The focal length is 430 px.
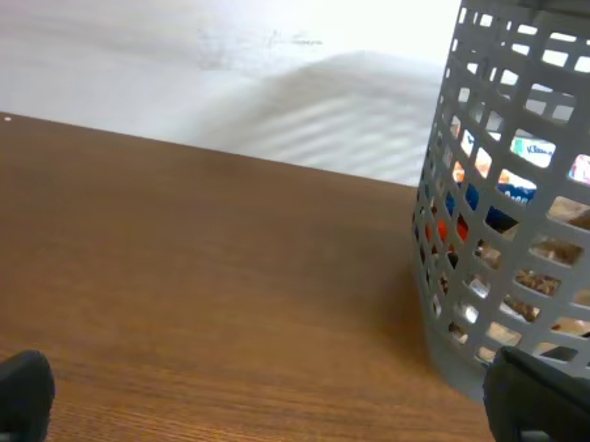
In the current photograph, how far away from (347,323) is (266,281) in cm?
8.2

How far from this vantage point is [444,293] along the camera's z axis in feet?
1.035

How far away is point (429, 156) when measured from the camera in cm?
40.3

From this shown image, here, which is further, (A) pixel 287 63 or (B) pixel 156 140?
(B) pixel 156 140

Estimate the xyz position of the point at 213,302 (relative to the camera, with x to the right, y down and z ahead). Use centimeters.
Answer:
(-6.8, 6.8, 35.3)

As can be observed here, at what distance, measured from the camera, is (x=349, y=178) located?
2.029ft

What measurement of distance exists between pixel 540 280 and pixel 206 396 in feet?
0.717

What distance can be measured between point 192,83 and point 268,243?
0.913 feet

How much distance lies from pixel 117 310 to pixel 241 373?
11.2 centimetres

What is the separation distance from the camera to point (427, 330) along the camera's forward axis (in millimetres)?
354

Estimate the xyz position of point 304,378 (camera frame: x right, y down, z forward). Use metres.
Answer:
(0.006, 0.113, 0.303)

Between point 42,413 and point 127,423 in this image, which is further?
point 127,423

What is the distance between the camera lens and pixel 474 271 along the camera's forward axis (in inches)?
10.77

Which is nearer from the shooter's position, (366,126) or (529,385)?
(529,385)

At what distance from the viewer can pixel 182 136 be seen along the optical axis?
61.8cm

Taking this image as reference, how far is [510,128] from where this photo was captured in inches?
9.23

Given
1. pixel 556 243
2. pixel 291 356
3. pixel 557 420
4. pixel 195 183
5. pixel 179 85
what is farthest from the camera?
pixel 179 85

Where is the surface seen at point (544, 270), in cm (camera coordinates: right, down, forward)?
(13.6, 2.7, 23.4)

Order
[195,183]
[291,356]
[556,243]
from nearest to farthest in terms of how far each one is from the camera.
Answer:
[556,243]
[291,356]
[195,183]

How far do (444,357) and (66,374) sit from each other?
0.265 m

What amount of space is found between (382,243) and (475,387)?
199 millimetres

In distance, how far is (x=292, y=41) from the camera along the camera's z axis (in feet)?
1.788

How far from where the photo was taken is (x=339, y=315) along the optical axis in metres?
0.366
